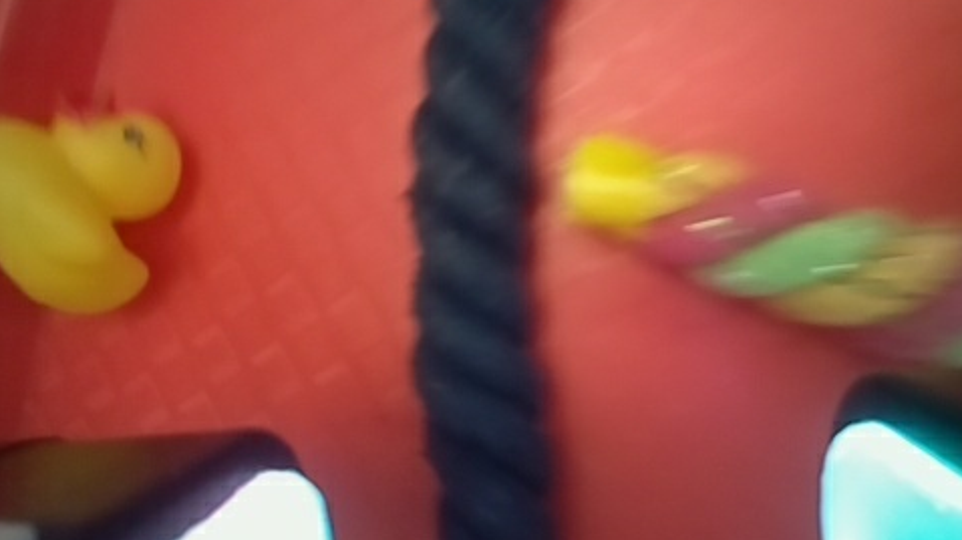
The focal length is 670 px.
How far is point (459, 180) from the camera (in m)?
0.10
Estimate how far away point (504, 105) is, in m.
0.10
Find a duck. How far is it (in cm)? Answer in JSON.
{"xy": [51, 190], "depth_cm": 9.3}
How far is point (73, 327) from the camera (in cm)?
11.2
